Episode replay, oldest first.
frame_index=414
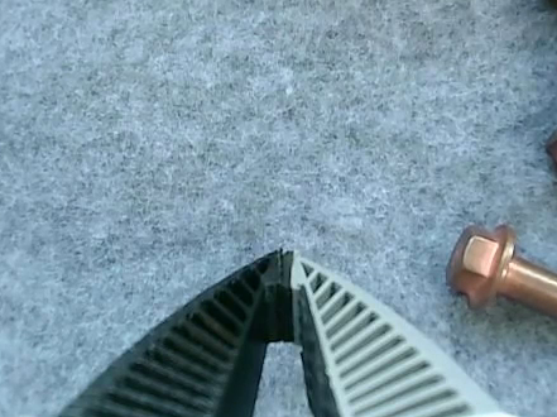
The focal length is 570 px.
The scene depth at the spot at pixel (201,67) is 0.154 m.
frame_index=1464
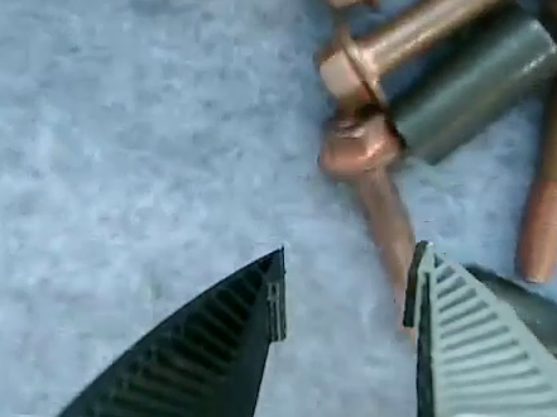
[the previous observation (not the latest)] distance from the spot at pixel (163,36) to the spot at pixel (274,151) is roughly 0.045 m
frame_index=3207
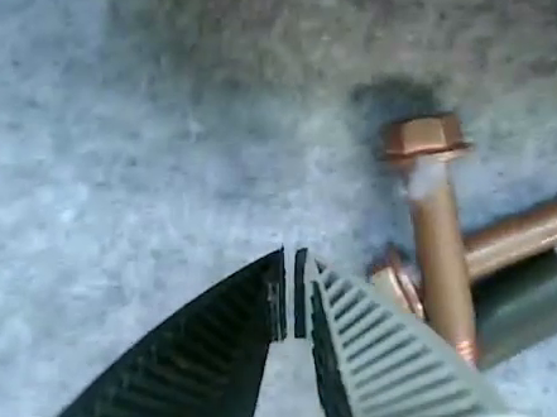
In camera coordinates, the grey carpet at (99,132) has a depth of 0.123 m.
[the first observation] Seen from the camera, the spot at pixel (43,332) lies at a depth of 0.155 m.
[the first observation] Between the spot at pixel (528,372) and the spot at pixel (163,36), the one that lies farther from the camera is the spot at pixel (163,36).
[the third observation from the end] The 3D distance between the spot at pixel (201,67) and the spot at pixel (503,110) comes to 0.080 m.
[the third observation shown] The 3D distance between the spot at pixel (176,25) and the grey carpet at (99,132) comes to 0.029 m.
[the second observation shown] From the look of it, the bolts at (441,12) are 0.110 m from the camera.
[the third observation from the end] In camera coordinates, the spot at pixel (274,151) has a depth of 0.150 m.
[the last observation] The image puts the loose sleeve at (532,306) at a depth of 0.121 m.
